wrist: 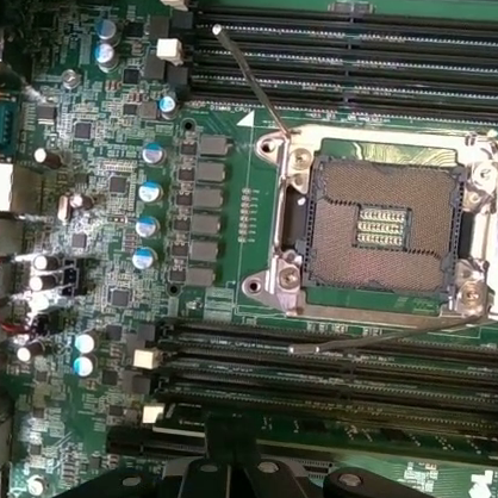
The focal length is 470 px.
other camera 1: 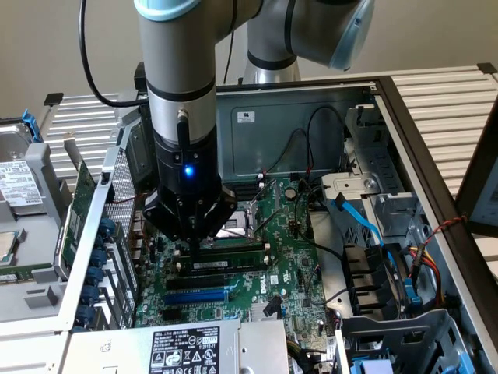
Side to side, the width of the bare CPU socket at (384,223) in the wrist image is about 5.9 cm.
